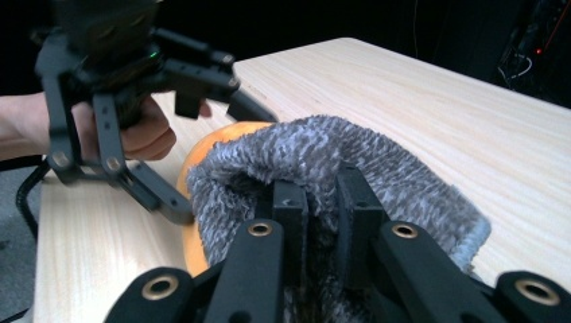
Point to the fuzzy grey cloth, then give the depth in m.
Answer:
[376,162], 0.108 m

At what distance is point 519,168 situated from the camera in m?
0.296

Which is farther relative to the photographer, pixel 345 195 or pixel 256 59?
pixel 256 59

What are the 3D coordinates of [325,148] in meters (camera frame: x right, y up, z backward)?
(0.013, 0.004, -0.093)

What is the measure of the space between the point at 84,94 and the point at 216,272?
0.164 meters

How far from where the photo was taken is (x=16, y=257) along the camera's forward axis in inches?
40.62

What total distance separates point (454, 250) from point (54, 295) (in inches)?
10.09

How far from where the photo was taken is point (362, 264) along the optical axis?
75 millimetres

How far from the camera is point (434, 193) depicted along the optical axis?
96 millimetres

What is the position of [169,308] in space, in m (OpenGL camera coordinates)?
(-0.020, -0.026, -0.050)

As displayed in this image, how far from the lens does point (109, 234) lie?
0.248 metres

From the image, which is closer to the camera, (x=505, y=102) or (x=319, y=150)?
(x=319, y=150)

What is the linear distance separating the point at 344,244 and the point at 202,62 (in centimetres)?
16.8

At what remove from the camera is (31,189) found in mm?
309

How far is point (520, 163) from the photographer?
0.992ft

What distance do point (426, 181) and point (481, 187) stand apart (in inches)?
8.83

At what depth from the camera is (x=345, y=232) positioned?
7.7 cm

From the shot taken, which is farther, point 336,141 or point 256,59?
point 256,59
